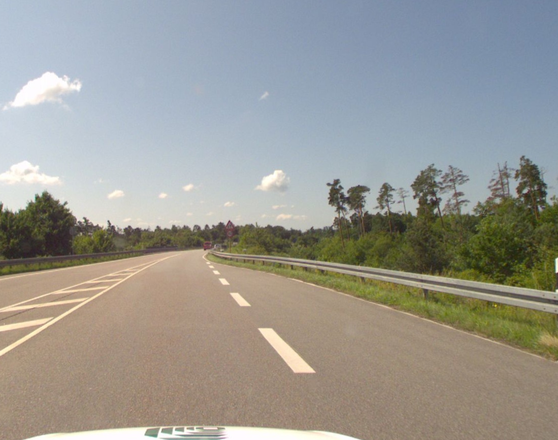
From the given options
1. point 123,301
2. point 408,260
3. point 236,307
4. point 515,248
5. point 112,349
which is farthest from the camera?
point 408,260

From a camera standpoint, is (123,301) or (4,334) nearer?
(4,334)

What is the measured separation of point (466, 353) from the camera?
7.15 meters

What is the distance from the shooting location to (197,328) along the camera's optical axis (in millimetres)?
8516

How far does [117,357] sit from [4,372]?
4.69ft

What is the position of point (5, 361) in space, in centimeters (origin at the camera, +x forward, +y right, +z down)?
(572, -353, 180)

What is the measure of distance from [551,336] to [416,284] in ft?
15.4

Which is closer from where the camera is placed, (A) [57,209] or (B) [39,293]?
(B) [39,293]

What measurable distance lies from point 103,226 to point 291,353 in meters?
65.1

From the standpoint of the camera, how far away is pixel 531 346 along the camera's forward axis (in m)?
7.63

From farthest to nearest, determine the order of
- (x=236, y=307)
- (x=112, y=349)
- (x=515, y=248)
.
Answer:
(x=515, y=248), (x=236, y=307), (x=112, y=349)

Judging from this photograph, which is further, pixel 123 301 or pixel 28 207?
pixel 28 207

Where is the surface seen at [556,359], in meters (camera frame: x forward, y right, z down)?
(7.05, 3.38, 1.76)

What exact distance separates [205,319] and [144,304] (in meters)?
2.63

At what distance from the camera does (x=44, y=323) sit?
8665 mm

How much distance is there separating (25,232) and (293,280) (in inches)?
1022

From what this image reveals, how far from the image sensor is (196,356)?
649 centimetres

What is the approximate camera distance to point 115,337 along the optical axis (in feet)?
24.5

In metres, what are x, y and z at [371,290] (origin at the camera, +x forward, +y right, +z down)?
(14.04, 2.33, 1.90)

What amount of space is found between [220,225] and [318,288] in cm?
2267

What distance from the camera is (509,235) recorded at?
136 feet

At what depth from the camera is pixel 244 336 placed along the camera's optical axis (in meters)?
7.94

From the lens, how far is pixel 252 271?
25.2 metres
